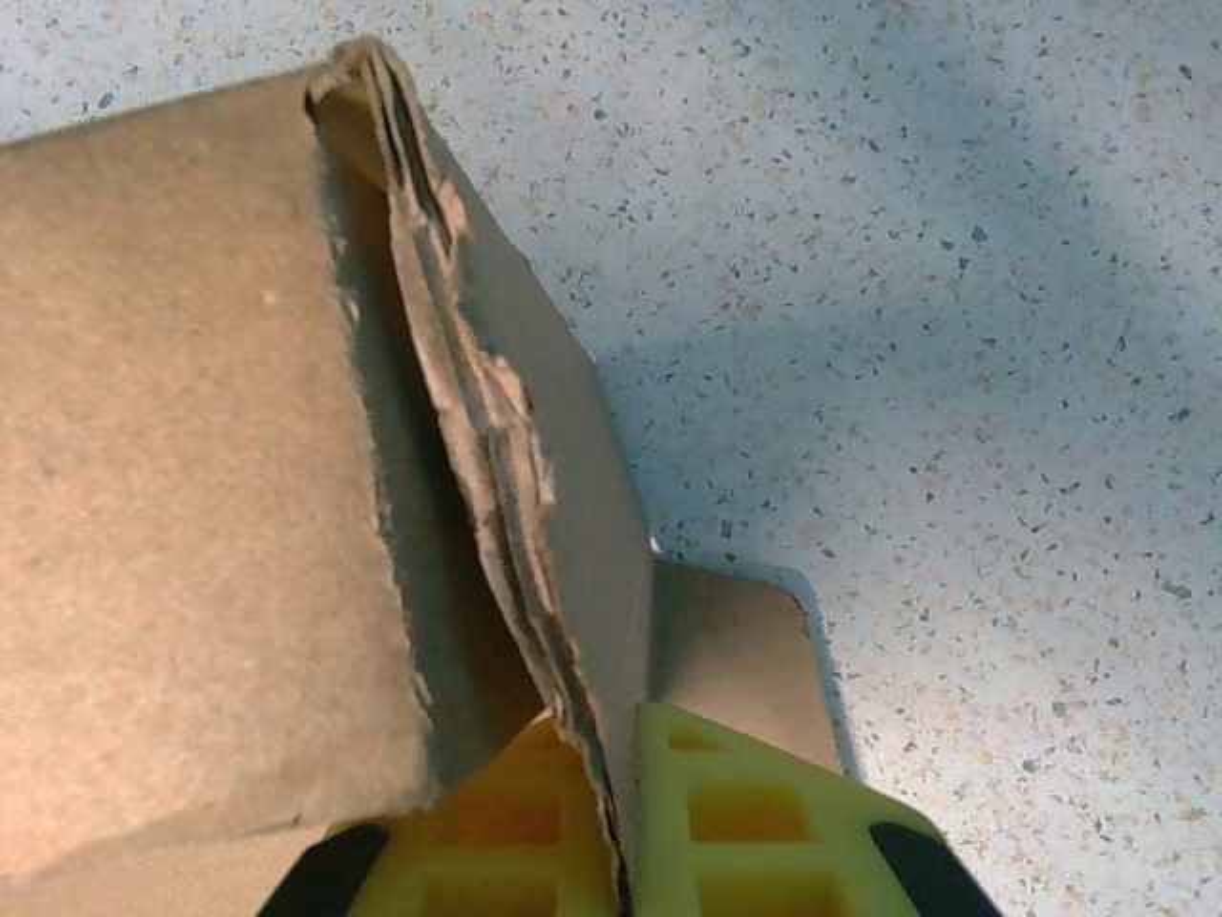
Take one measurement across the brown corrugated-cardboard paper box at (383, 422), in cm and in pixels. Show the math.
Actual size ~ 5.4 cm
Edge pixels: (353, 43), (415, 809)
Size in pixels = sqrt((415 - 353)**2 + (809 - 43)**2) = 769 px
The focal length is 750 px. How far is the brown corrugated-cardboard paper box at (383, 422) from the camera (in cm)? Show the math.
Depth = focal length * actual size / size in pixels = 750 * 5.4 / 769 = 5.3 cm
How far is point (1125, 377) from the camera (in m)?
0.199
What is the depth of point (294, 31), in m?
0.217
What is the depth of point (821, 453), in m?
0.204
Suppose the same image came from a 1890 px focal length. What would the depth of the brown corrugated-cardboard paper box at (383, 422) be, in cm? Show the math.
Depth = focal length * actual size / size in pixels = 1890 * 5.4 / 769 = 13.3 cm
